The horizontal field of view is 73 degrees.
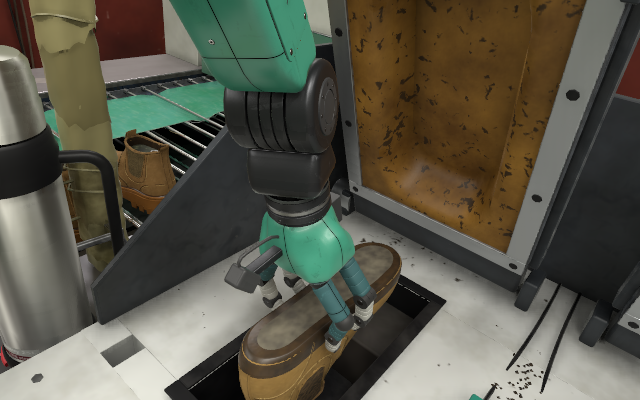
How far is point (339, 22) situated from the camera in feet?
1.717

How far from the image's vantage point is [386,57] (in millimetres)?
543

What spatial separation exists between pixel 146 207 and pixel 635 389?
95.8 centimetres

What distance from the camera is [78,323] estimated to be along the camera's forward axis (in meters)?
0.613

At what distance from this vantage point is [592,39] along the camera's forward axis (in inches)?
14.05

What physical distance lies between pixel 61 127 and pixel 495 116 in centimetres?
62.8

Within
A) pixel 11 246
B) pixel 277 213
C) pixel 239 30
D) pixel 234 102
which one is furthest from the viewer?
pixel 11 246

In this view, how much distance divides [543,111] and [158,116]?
1.374 m

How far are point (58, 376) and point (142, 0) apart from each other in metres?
3.211

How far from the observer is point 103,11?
2.907m

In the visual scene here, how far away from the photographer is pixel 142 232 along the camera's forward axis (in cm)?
51.8

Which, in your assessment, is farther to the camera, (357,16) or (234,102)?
(357,16)

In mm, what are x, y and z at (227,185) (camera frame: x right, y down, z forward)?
(-127, -20, 596)

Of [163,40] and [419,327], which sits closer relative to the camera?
[419,327]

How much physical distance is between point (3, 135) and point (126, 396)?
297 millimetres

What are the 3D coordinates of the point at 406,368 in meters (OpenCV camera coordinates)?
(0.105, 0.204, 0.527)

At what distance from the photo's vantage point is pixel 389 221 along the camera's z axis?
2.449ft

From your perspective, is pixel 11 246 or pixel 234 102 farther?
pixel 11 246

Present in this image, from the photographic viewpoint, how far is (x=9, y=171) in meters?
0.457

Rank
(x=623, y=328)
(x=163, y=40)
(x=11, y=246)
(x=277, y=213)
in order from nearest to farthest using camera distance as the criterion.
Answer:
(x=277, y=213), (x=11, y=246), (x=623, y=328), (x=163, y=40)

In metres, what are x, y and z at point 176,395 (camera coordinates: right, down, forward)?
(-0.151, 0.206, 0.459)

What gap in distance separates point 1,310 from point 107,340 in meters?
0.156

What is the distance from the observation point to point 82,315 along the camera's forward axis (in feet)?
2.030
